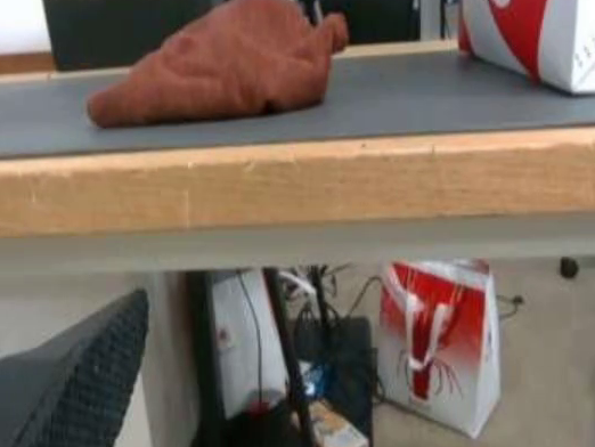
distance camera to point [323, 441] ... 48.9 in
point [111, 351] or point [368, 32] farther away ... Point [368, 32]
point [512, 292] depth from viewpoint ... 75.1 in
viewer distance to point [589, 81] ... 11.3 in
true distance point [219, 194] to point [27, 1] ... 33.1 in
